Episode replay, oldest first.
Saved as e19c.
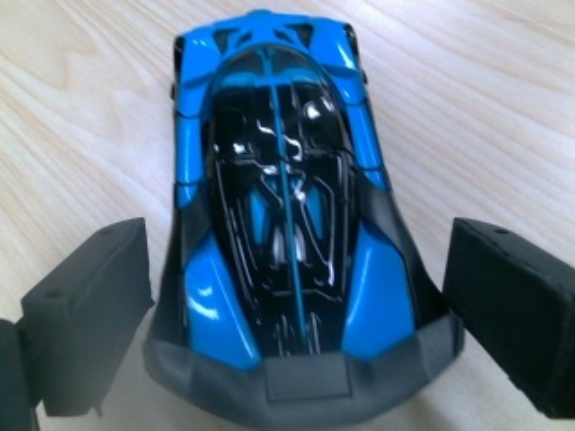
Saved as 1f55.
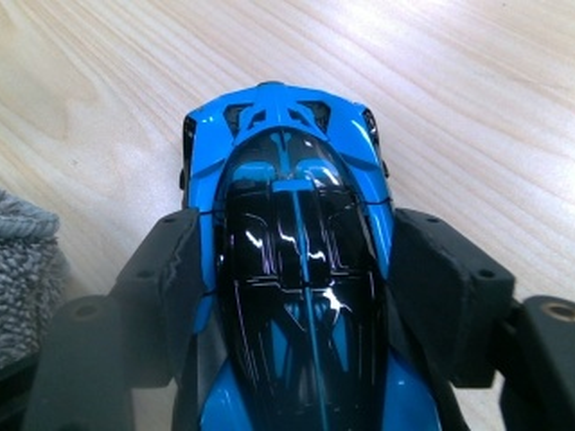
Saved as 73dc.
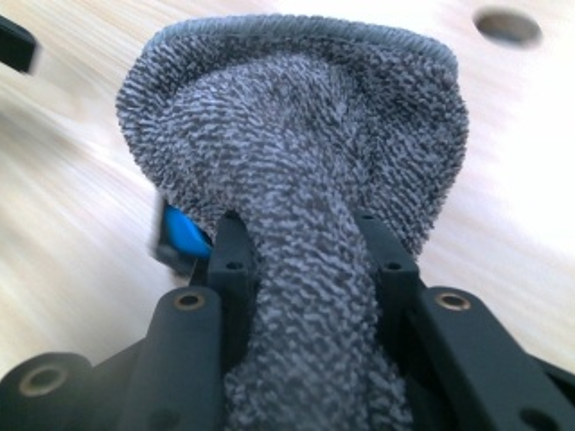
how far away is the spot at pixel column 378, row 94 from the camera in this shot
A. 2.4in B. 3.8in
B. 3.8in

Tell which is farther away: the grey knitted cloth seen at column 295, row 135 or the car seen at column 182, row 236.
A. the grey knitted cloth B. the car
B. the car

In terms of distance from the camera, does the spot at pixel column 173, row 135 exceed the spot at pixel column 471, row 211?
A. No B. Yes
A. No

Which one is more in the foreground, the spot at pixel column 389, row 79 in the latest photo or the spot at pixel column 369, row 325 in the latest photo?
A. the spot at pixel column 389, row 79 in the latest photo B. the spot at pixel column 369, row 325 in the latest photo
B. the spot at pixel column 369, row 325 in the latest photo

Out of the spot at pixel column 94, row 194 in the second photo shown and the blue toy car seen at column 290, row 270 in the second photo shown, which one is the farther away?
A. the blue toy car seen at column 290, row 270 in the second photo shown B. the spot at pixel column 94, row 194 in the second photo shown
B. the spot at pixel column 94, row 194 in the second photo shown

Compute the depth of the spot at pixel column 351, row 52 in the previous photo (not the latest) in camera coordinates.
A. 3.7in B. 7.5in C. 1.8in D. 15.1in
B. 7.5in

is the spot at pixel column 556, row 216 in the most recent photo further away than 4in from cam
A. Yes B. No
A. Yes

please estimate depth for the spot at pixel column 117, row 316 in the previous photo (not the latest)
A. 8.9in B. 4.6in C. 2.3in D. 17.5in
C. 2.3in

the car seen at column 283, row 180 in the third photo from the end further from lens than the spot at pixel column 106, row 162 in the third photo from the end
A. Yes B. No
B. No

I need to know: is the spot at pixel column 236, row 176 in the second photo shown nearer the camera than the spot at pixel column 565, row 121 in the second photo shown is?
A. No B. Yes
B. Yes

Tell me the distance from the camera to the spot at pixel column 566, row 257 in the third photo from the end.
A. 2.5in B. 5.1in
B. 5.1in

